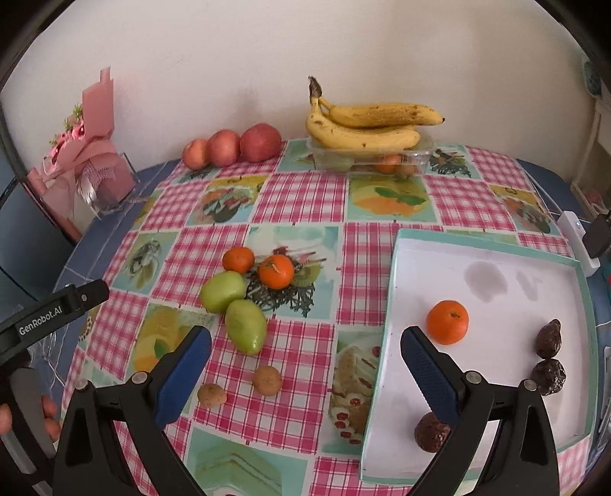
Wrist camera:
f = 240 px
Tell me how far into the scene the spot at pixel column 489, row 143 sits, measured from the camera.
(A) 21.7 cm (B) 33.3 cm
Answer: (B)
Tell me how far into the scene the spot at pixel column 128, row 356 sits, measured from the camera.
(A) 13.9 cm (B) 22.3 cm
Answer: (B)
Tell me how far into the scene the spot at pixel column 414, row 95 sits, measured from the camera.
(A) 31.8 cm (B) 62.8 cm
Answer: (A)
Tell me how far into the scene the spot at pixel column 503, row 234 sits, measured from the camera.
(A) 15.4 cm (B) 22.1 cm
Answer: (B)
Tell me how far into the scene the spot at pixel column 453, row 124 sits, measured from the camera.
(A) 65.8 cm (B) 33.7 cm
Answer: (B)
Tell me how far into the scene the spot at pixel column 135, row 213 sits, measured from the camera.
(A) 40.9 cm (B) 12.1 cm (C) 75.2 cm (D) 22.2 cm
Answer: (A)
